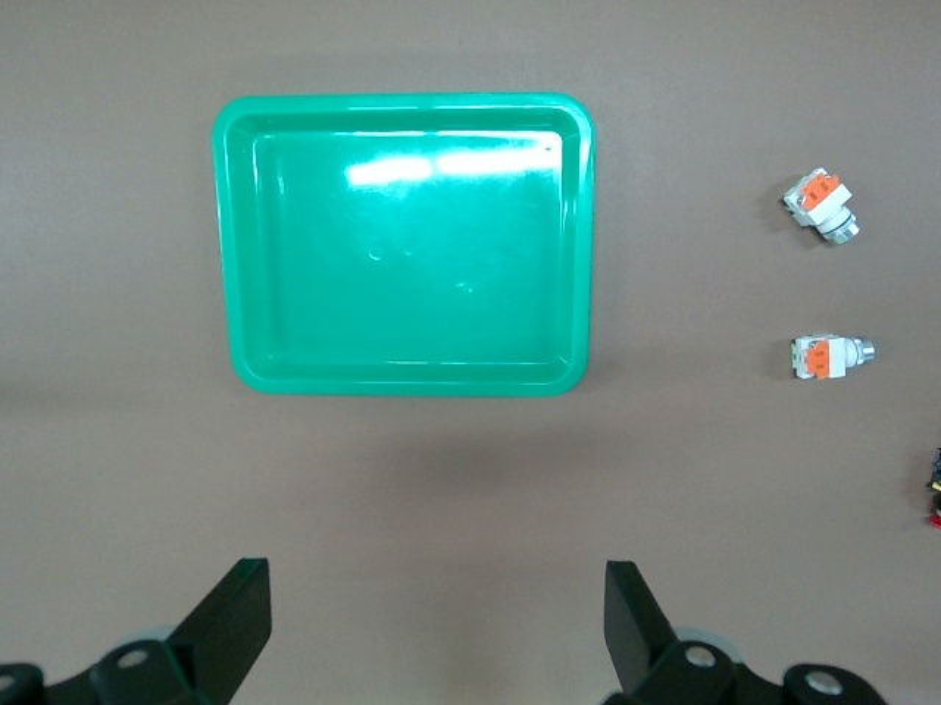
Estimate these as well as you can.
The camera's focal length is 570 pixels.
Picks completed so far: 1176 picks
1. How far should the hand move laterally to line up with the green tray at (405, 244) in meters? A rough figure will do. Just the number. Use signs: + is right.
-0.06
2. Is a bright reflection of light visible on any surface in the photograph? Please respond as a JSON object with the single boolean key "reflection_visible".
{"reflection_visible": true}
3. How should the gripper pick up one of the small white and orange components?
Grasp its sides gently.
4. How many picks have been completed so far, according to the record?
According to the record, 1176 picks have been completed so far.
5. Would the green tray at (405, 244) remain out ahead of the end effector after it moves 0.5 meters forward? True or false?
false
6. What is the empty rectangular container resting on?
It is resting on a plain greyish-brown surface.
